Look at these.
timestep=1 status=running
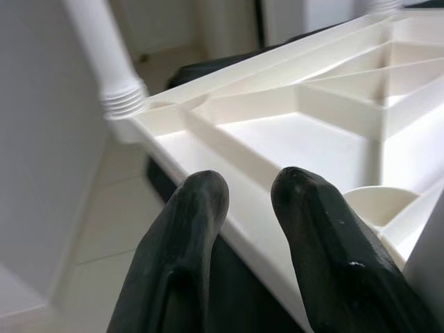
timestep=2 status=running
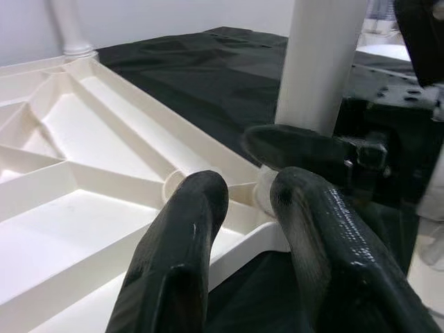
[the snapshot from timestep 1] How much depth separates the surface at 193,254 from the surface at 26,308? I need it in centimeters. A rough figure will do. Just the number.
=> 78
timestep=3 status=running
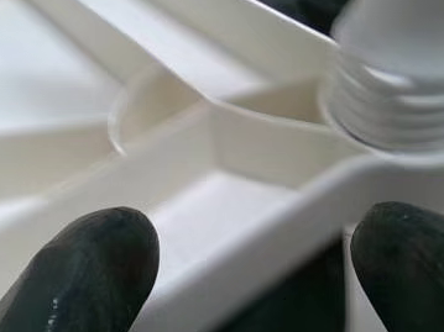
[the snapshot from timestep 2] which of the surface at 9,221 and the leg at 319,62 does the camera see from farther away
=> surface at 9,221
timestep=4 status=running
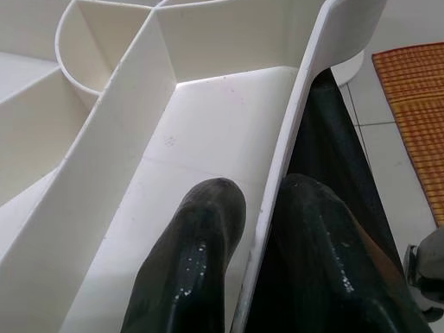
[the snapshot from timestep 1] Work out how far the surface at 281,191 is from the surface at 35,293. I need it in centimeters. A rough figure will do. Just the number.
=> 101
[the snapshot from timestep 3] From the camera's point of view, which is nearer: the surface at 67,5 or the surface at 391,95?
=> surface at 391,95
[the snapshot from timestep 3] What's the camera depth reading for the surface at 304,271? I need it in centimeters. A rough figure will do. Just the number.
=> 15
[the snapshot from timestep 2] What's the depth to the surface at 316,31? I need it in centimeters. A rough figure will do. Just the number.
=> 12
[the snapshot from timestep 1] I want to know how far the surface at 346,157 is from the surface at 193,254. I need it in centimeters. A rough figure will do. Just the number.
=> 16
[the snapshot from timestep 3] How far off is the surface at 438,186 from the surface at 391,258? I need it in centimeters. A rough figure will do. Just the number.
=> 5
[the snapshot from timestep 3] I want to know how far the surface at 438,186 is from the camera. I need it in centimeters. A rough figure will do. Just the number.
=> 13
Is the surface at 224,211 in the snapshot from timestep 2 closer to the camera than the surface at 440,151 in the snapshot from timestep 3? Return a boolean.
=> True
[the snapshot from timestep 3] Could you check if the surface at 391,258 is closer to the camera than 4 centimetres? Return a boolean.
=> False
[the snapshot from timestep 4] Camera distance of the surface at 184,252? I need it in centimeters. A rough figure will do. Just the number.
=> 6
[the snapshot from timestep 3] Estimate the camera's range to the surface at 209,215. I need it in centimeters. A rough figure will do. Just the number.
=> 14
